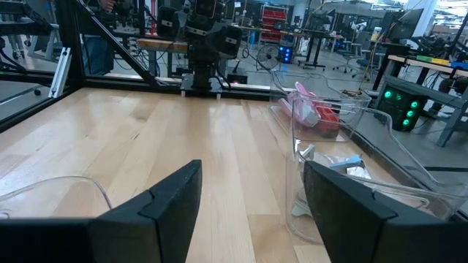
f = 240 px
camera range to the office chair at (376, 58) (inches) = 149.5
